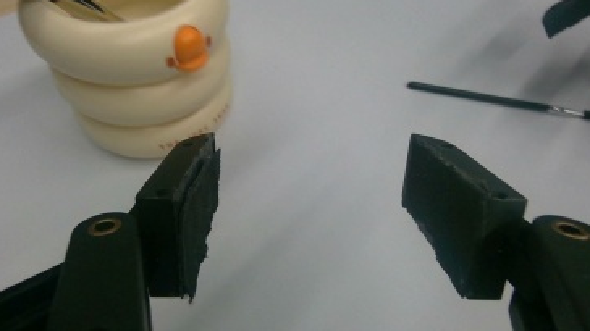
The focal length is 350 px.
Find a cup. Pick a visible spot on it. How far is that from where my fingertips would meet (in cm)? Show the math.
Where the fingertips would meet: pixel (311, 160), depth ≈ 11.4 cm
Cup: pixel (139, 68), depth ≈ 16.1 cm
Ahead = object depth - fingertip depth = 16.1 - 11.4 = 4.7 cm
Right of the fingertips ≈ -7.5 cm
Down from the fingertips ≈ -3.9 cm
Distance = √(ahead² + right² + down²) = √(4.7² + (-7.5)² + (-3.9)²) = 9.7 cm
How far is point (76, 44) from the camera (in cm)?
15.4
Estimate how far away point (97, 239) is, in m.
0.063
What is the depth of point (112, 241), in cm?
6.2
